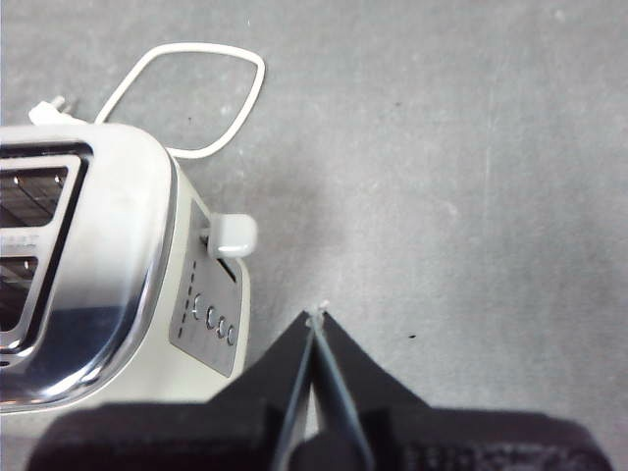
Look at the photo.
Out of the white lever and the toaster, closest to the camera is the toaster.
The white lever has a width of 2.9 centimetres.
